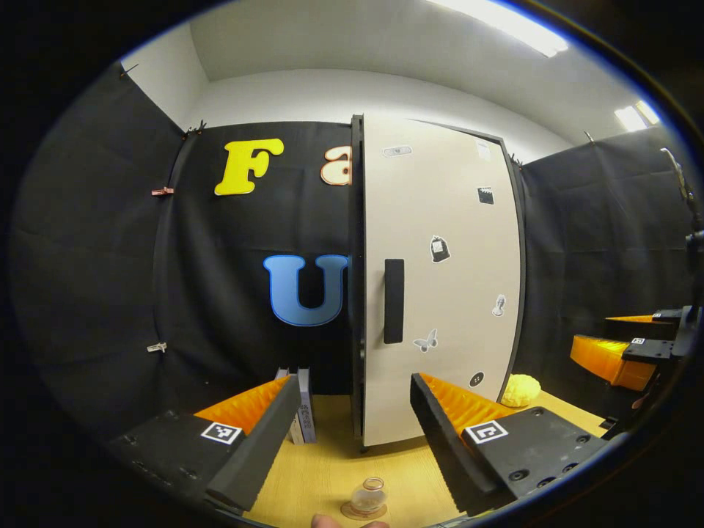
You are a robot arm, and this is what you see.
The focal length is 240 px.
[request] What's the distance between pixel (309, 273) and pixel (210, 175) (cm)? No need to be exact. Leave out the unit.
[reply] 64
[request] Measure the straight-line distance from pixel (235, 415) to pixel (196, 361). Answer in cm. No need to be exact. Leave out the unit.
[reply] 98
[request] Estimate depth: pixel (196, 361). Answer in cm. No need to be exact. Leave out the unit.
[reply] 76
[request] Estimate the distance from the camera to pixel (543, 350). Answer in cm. No need to be exact. Leave out the unit.
[reply] 80
